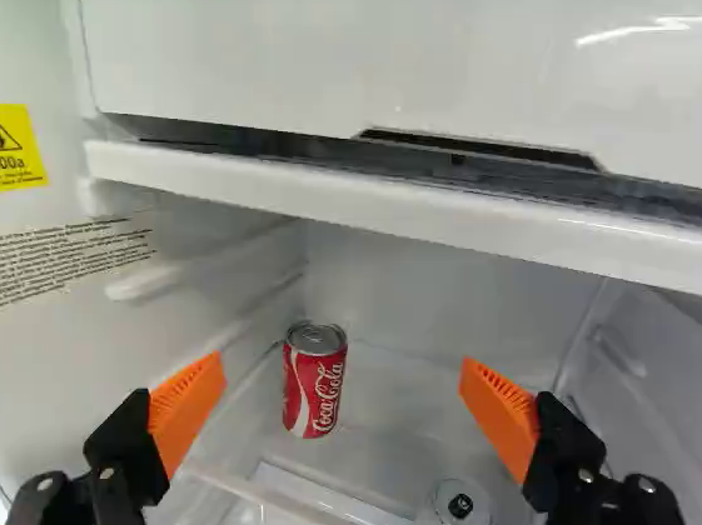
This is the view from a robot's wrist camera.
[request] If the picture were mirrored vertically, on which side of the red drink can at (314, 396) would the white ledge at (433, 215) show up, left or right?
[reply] right
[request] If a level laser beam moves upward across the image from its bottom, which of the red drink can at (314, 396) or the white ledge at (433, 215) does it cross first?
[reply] the red drink can
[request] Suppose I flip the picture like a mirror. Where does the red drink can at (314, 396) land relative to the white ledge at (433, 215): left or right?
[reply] right
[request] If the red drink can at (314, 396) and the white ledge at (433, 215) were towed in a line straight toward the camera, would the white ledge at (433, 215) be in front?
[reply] yes
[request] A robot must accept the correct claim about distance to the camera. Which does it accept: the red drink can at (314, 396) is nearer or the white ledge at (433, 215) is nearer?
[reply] the white ledge is nearer
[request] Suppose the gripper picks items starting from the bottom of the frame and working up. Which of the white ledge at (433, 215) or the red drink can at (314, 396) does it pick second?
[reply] the white ledge
